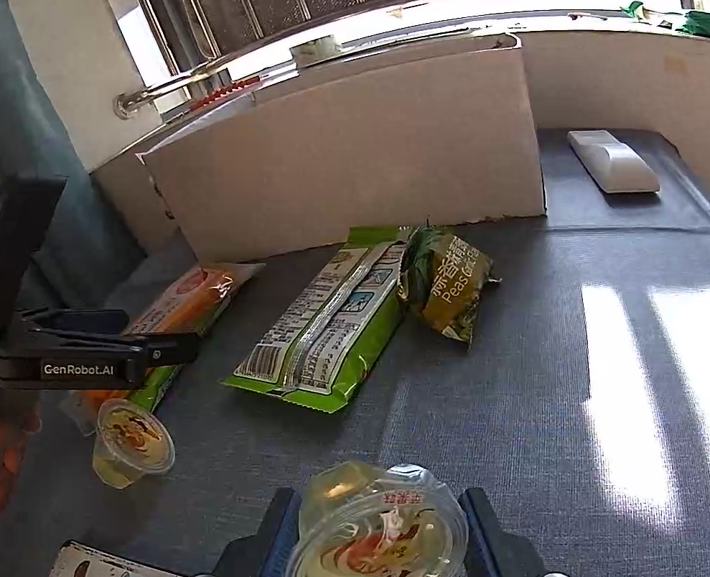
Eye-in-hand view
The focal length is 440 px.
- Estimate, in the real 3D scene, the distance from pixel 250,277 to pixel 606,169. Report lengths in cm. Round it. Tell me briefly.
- Estimated: 28 centimeters.
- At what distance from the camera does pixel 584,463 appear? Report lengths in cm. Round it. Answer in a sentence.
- The depth is 14 centimeters.
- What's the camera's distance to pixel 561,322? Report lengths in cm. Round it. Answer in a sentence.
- The depth is 20 centimeters.
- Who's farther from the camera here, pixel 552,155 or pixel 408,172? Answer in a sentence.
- Pixel 552,155 is deeper.
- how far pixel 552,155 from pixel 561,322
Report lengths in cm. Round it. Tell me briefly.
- roughly 25 centimeters
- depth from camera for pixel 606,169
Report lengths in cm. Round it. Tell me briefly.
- Looks like 29 centimeters.
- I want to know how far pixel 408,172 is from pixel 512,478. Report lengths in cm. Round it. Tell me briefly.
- Roughly 21 centimeters.
